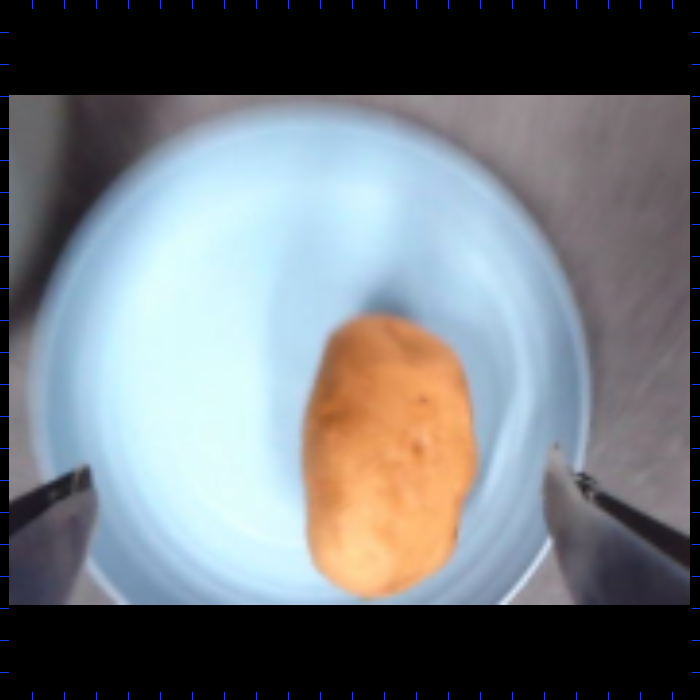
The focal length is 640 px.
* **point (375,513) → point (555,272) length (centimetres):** 10.5
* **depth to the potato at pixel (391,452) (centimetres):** 20.0
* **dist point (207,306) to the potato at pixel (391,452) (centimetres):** 10.2
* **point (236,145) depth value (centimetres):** 24.0
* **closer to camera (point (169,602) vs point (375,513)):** point (375,513)
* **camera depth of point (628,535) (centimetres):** 10.5
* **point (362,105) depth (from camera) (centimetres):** 26.1
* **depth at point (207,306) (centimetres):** 25.6
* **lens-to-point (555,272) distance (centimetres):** 23.1
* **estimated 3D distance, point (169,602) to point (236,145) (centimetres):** 17.2
